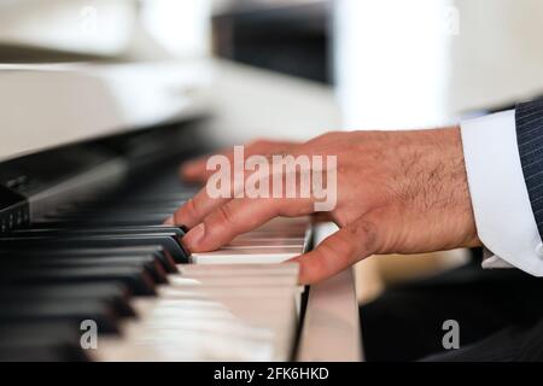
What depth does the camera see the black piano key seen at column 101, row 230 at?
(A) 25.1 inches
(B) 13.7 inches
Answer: A
